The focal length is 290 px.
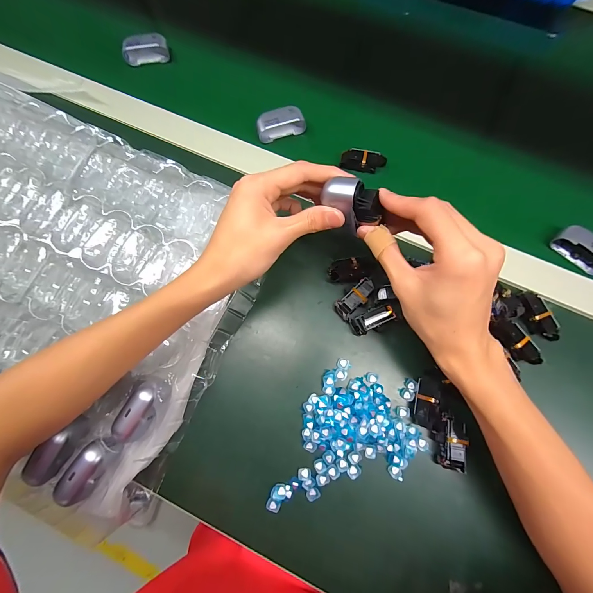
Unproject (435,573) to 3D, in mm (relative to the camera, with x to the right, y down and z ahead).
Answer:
(126, 250, 273)

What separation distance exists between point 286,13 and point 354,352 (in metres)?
0.64

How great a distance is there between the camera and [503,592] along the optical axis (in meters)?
0.27

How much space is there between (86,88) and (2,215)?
0.672ft

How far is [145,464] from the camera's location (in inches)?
11.32

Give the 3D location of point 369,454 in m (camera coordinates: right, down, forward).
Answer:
(0.072, 0.154, 0.292)

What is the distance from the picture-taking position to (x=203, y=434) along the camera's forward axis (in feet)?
0.97

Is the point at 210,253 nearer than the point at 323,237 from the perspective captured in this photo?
Yes

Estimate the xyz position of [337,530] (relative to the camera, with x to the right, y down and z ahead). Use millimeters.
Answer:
(39, 215, 278)

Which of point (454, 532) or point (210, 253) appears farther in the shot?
point (454, 532)

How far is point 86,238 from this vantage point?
346 millimetres

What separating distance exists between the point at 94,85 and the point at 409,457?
1.977 feet

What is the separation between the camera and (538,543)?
24.6cm

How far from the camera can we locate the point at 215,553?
0.28 meters

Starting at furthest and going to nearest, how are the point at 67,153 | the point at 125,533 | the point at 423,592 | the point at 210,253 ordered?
1. the point at 125,533
2. the point at 67,153
3. the point at 423,592
4. the point at 210,253

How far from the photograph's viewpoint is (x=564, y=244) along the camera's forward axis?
33.6 cm

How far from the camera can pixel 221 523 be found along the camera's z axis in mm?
286

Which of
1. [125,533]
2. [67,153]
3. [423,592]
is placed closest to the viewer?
[423,592]

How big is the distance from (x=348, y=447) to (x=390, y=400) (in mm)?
62

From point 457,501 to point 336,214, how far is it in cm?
29.3

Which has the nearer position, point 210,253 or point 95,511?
point 210,253

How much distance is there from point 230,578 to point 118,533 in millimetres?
842

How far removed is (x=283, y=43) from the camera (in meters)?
0.58
